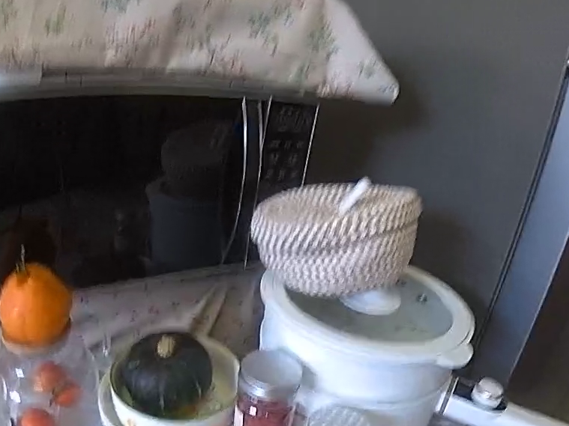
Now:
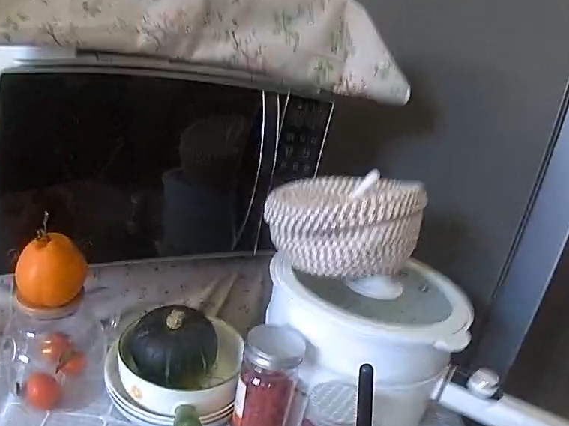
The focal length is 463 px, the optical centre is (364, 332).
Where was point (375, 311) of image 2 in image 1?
[372, 330]
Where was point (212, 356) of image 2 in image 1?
[207, 381]
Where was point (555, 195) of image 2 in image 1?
[555, 192]
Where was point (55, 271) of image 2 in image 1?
[38, 308]
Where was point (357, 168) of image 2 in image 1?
[348, 172]
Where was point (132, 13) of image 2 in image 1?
[98, 28]
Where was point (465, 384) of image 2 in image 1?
[468, 396]
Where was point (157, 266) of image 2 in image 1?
[146, 286]
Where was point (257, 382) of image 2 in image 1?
[254, 412]
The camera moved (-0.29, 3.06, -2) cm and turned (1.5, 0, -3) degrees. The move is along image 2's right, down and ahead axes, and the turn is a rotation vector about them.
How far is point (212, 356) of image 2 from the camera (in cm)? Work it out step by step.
Same point in image 1: (207, 381)
Lens distortion: too large to triangulate
Depth by eye ≈ 49.5 cm
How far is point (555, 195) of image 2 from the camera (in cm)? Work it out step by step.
Same point in image 1: (555, 192)
Lens distortion: too large to triangulate
Depth by eye ≈ 57.0 cm
